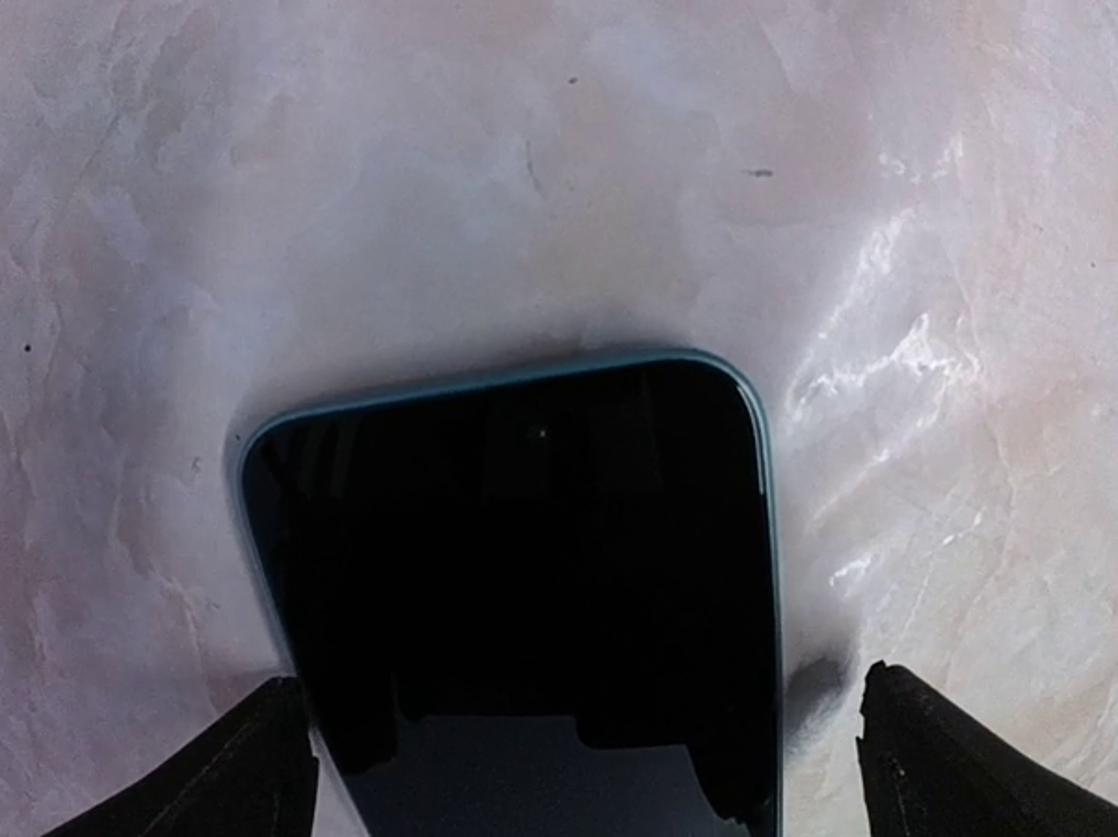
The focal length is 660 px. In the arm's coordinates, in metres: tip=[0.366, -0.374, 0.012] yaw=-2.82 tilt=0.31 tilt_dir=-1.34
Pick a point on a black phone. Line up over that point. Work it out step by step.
Black phone: at (519, 566)
Going straight down, the gripper lands at: (584, 709)
Error right in the image ≈ -0.008 m
Error up in the image ≈ 0.026 m
Image right, in the arm's axes = (cos(yaw), sin(yaw)) = (cos(-2.82), sin(-2.82)) = (-0.949, -0.316)
Image up, in the arm's axes = (-sin(yaw), cos(yaw)) = (0.316, -0.949)
Move = error right × image right + error up × image up = -0.008 × (-0.949, -0.316) + 0.026 × (0.316, -0.949) = (0.016, -0.022) m
Goal = tip + move = (0.366, -0.374) + (0.016, -0.022) = (0.382, -0.396) m
Length of the move = √(0.016² + (-0.022)²) = 0.027 m
Lined up before moving (within 0.02 m)? 0.027 ≥ 0.02, so no
